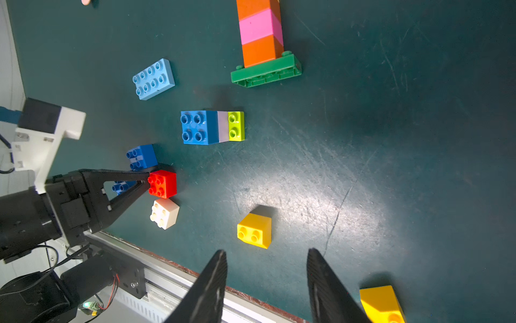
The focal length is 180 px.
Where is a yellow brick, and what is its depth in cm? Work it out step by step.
Position in the image: (255, 227)
Edges: (237, 226), (271, 233)
Apparent span = sqrt((271 - 237)**2 + (233 - 226)**2) = 35 px
True span ~ 4.0 cm
Distance = focal length * true span / apparent span = 180 * 4.0 / 35 = 20.6 cm
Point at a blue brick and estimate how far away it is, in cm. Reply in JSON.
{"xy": [153, 80], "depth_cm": 24.3}
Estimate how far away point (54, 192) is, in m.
0.186
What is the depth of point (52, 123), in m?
0.175
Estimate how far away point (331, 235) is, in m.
0.196
